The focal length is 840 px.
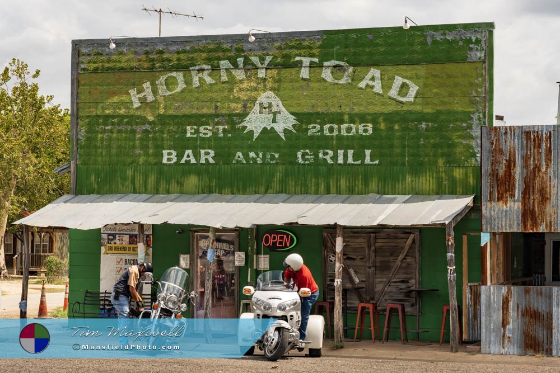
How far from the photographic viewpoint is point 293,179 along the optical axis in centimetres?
1762

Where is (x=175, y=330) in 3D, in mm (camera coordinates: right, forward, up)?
(-1673, 13359, -2293)

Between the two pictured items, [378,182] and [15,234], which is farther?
[15,234]

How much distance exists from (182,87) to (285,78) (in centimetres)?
232

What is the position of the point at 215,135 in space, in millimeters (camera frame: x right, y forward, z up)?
(-1385, 18109, 1100)

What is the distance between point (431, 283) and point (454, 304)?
2036 mm

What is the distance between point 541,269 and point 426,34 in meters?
6.84

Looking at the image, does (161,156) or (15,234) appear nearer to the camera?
(161,156)

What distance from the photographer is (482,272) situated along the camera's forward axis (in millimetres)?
16359

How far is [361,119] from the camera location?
17281 millimetres

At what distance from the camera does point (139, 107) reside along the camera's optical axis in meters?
18.6

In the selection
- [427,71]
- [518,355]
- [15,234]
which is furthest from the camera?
[15,234]

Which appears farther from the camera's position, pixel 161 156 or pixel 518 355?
pixel 161 156

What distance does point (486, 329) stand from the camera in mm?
14570

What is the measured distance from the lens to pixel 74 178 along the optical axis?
19094mm

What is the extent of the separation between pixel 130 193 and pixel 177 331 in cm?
582

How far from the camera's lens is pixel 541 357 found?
14.1 meters

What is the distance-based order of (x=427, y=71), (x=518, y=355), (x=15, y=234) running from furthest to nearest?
(x=15, y=234)
(x=427, y=71)
(x=518, y=355)

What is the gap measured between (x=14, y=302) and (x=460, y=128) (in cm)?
1636

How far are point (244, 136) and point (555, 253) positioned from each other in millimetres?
8103

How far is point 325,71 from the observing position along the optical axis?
57.7 ft

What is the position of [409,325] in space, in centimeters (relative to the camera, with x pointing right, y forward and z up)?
(259, 1684, -279)

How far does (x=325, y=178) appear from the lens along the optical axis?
17.5 metres
